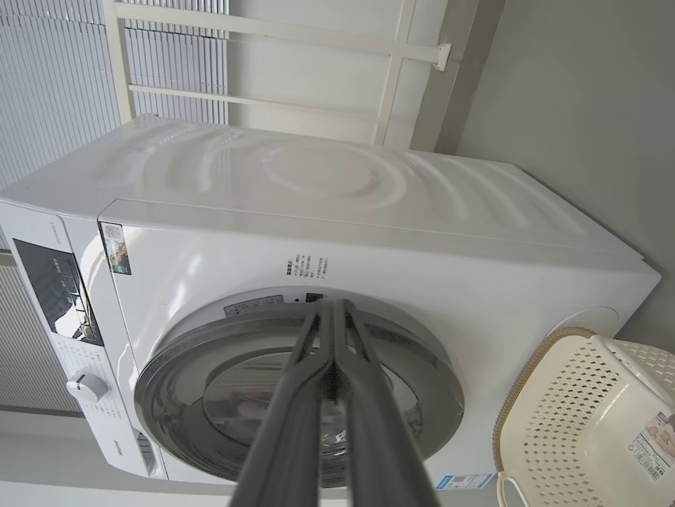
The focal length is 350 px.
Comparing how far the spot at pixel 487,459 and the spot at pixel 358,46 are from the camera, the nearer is the spot at pixel 487,459.
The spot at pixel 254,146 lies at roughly 627 mm from the camera.
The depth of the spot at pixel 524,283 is 446 mm.
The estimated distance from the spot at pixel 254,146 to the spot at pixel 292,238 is 313 mm.
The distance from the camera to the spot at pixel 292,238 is 391 mm.
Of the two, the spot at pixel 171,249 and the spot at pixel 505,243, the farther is the spot at pixel 505,243.
